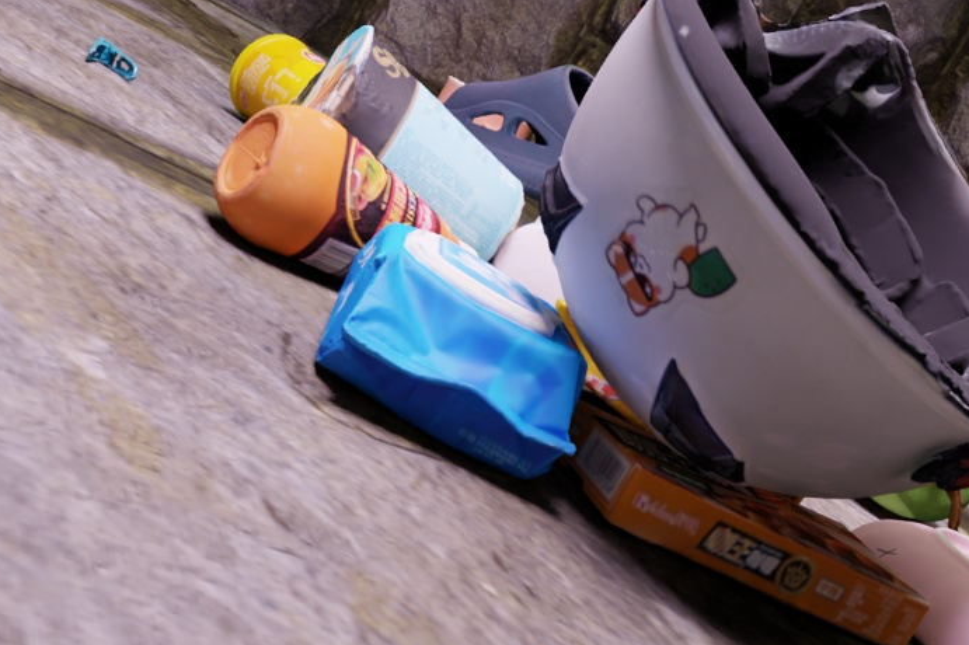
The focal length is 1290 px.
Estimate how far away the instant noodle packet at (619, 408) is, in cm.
65.1
